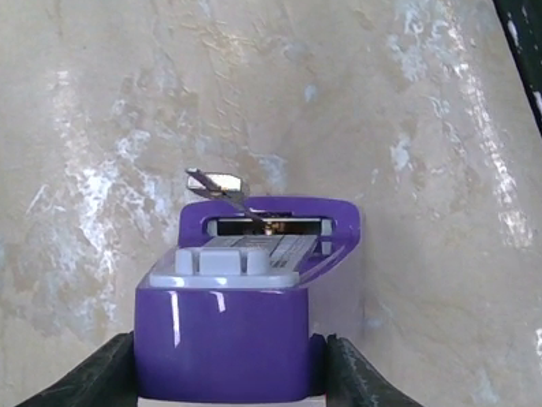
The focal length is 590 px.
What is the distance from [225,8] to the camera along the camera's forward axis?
0.345 meters

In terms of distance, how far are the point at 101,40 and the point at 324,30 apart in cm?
13.0

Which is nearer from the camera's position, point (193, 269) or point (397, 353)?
point (193, 269)

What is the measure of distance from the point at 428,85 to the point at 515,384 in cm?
16.5

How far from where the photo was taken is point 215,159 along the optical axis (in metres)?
0.334

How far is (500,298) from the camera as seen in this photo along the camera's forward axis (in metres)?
0.305

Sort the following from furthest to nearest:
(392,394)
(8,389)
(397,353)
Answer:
(8,389)
(397,353)
(392,394)

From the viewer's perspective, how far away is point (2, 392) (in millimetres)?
329

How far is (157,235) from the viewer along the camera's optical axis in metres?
0.332

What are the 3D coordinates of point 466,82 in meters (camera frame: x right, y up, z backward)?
(0.105, 0.064, -0.323)

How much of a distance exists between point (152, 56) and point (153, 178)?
0.071m

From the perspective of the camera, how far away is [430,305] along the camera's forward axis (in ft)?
1.014

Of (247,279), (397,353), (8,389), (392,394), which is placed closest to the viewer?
(392,394)

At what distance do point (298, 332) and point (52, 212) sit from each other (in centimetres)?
25.5

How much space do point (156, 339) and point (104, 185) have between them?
22.9 cm

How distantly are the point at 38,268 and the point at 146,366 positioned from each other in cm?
23.8

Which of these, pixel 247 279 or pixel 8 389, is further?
pixel 8 389

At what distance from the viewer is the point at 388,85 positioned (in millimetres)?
328

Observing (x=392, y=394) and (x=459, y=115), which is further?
(x=459, y=115)

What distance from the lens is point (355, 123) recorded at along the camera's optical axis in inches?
12.87

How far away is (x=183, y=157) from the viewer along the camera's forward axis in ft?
1.102

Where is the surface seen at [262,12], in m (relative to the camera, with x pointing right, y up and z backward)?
(-0.005, 0.107, -0.342)

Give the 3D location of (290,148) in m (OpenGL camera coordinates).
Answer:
(0.010, 0.030, -0.329)
